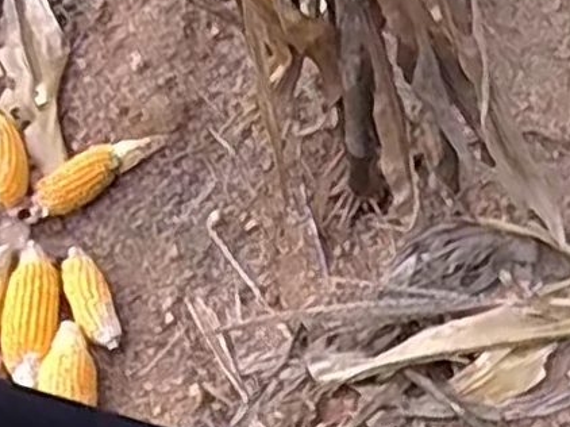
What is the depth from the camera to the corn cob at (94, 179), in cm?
94.7
